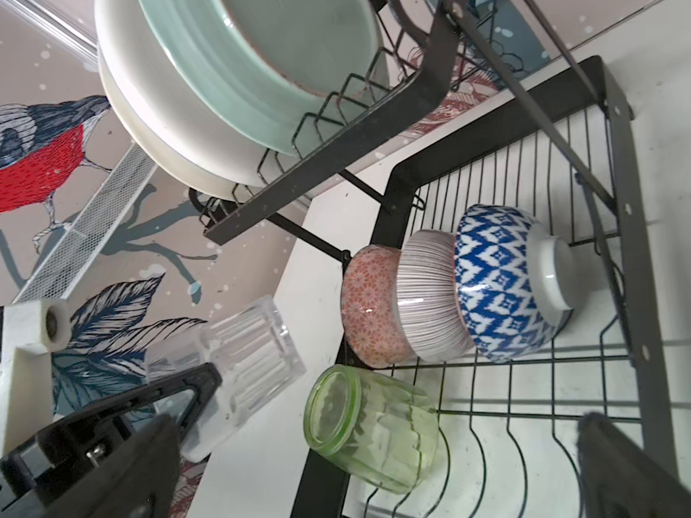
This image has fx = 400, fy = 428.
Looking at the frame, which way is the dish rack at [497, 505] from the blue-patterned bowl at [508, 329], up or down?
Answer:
down
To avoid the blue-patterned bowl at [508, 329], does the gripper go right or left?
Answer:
left
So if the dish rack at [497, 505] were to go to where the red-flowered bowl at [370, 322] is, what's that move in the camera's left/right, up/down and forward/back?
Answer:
left: 9.4cm; up: 10.6cm; forward: 7.1cm
